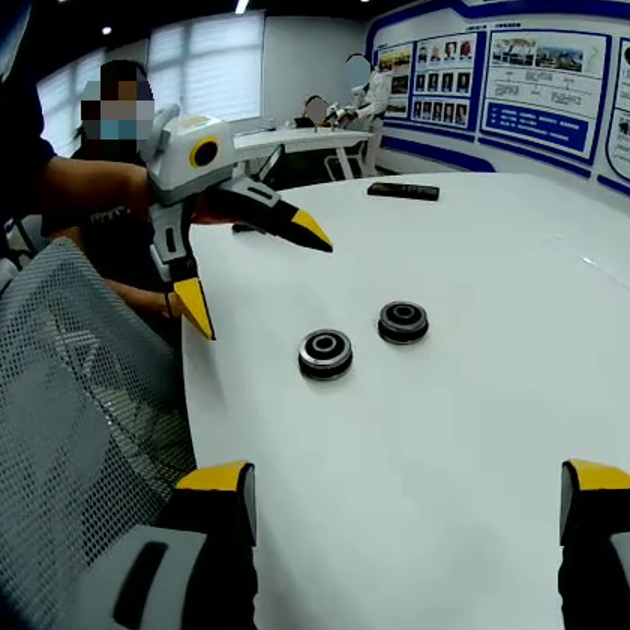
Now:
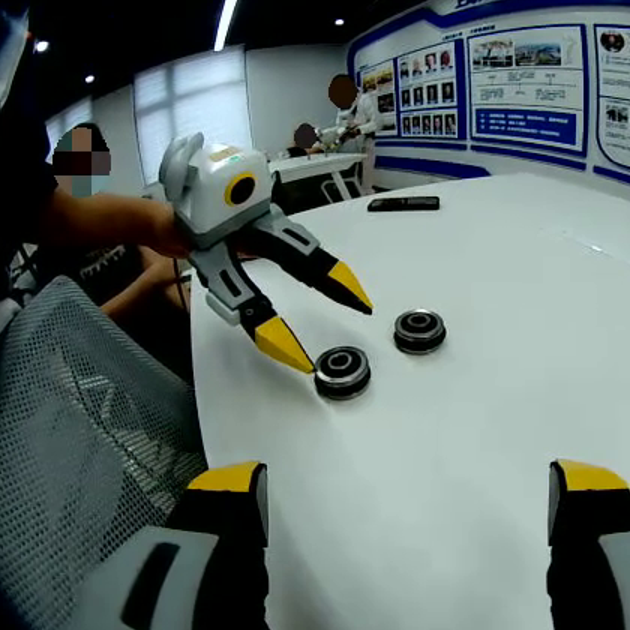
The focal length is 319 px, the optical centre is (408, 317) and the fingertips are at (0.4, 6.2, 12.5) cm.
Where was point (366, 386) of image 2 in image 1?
[347, 370]
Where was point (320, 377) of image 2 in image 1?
[303, 357]
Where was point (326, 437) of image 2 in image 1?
[305, 419]
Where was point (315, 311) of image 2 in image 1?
[304, 289]
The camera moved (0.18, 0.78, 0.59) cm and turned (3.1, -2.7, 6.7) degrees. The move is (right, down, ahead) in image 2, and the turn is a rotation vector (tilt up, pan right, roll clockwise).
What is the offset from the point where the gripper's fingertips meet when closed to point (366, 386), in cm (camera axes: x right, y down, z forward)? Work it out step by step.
Same point in image 1: (347, 370)
Lens distortion: small
Corrected for the turn = (347, 370) rotated by (-3.1, 2.7, -6.7) degrees = (369, 393)
Shift in y = 393 − 386 = 7 px, too small to triangulate
Depth ≈ 23.4 cm
Right of the camera = (x − centre x) × depth ÷ focal length = (366 − 408) × 23.4 ÷ 319 = -3.1 cm
Down from the camera = (y − centre y) × depth ÷ focal length = (386 − 317) × 23.4 ÷ 319 = 5.1 cm
Offset = (right, down, depth) − fingertips = (-3.1, 5.1, 23.4) − (0.4, 6.2, 12.5) = (-3.5, -1.1, 10.9) cm
Between the fingers? no
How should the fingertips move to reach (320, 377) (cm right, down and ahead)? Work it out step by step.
Same point in image 1: (303, 357)
Lens distortion: small
Corrected for the turn = (303, 357) rotated by (-3.1, 2.7, -6.7) degrees = (325, 385)
Shift in y = 385 − 377 = 8 px, too small to triangulate
Depth ≈ 22.2 cm
Right of the camera ≈ -6.4 cm
Down from the camera ≈ 4.3 cm
Offset = (right, down, depth) − fingertips = (-6.4, 4.3, 22.2) − (0.4, 6.2, 12.5) = (-6.8, -1.9, 9.7) cm
Between the fingers? no
